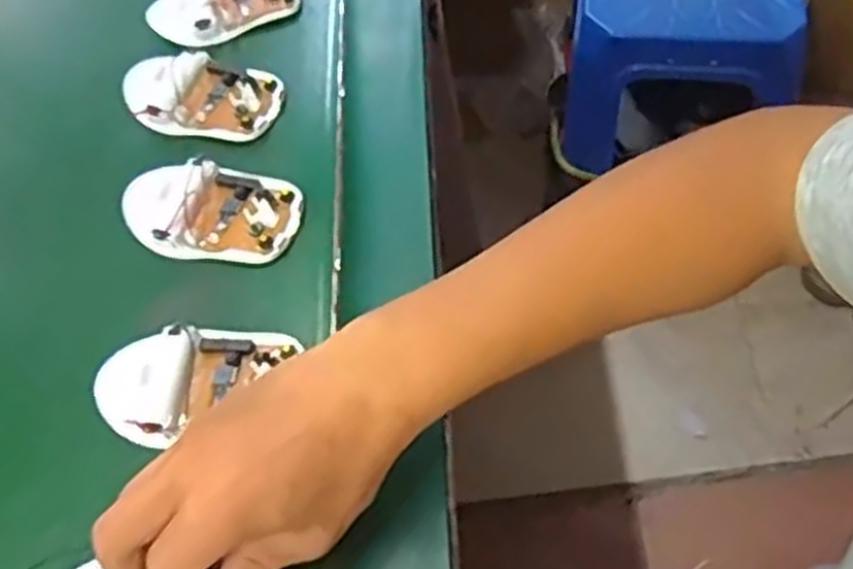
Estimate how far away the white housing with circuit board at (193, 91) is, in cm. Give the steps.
Opposite edges: (122, 85), (284, 103)
Actual size ≈ 10.1 cm
Size in pixels = √((284 − 122)² + (103 − 85)²) = 163 px
Focal length ≈ 830 px
Depth = focal length × actual size / size in pixels = 830 × 10.1 / 163 = 51.4 cm
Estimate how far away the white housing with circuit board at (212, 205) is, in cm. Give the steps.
Opposite edges: (120, 204), (302, 217)
Actual size ≈ 10.2 cm
Size in pixels = √((302 − 120)² + (217 − 204)²) = 182 px
Depth = focal length × actual size / size in pixels = 830 × 10.2 / 182 = 46.5 cm
